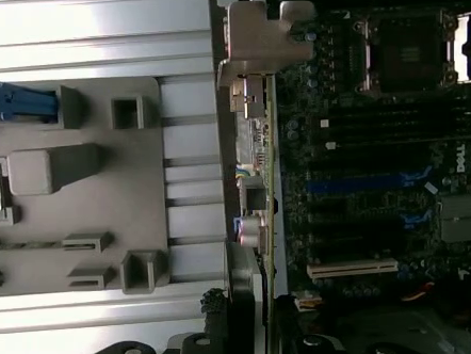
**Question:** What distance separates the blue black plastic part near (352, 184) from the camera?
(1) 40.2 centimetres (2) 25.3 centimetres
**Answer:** (1) 40.2 centimetres

